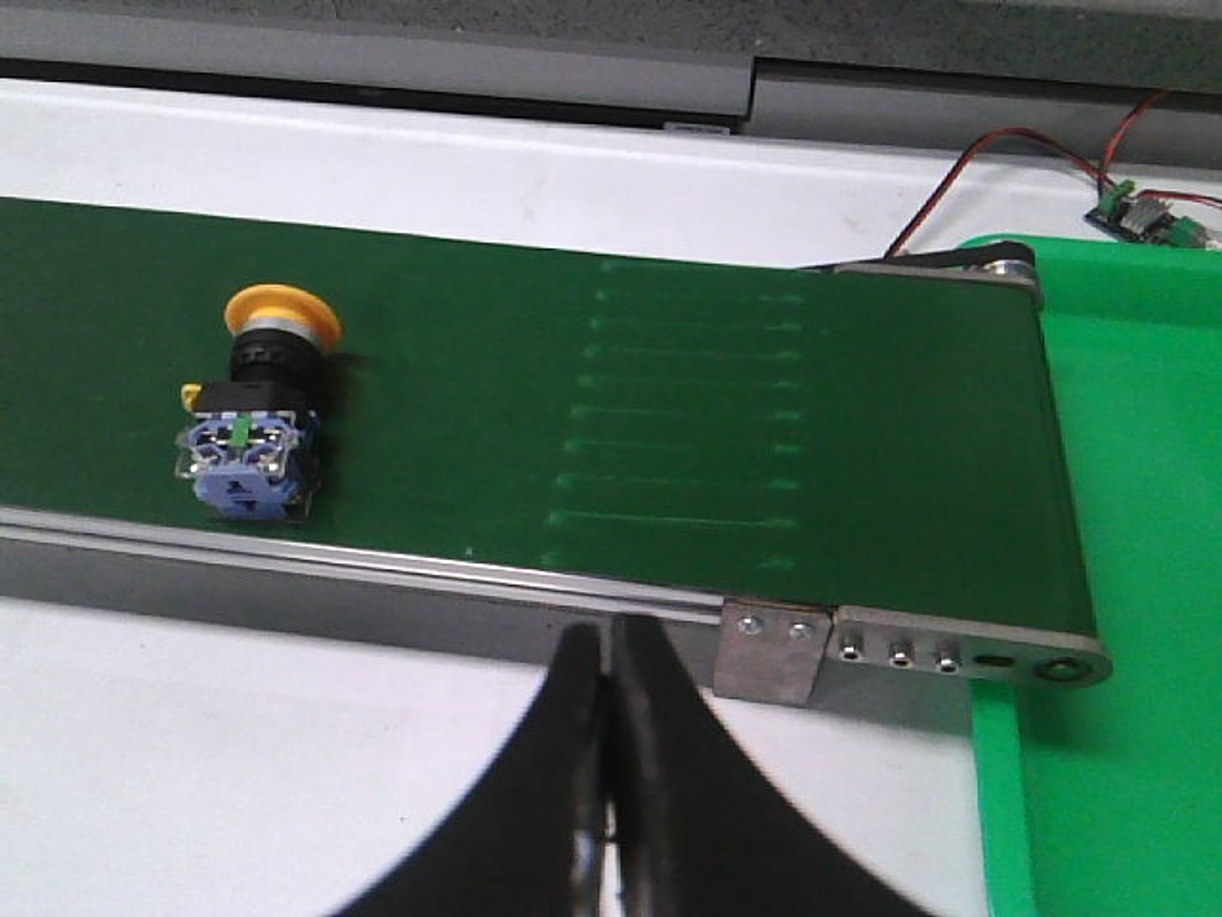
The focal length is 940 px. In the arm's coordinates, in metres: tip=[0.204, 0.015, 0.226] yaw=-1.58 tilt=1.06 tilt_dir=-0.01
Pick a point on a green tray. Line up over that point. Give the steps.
Green tray: pixel (1127, 575)
Spot straight below the gripper: below the image
Error right in the image: about 0.192 m
Error up in the image: about 0.138 m
Image right, in the arm's axes = (cos(yaw), sin(yaw)) = (cos(-1.58), sin(-1.58)) = (-0.009, -1.000)
Image up, in the arm's axes = (-sin(yaw), cos(yaw)) = (1.000, -0.009)
Move = error right * image right + error up * image up = 0.192 * (-0.009, -1.000) + 0.138 * (1.000, -0.009) = (0.136, -0.193) m
Goal = tip + move = (0.204, 0.015) + (0.136, -0.193) = (0.340, -0.178) m
Distance to move = sqrt(0.136^2 + (-0.193)^2) = 0.236 m
Lined up to begin with (within 0.02 m)? 0.236 >= 0.02, so no
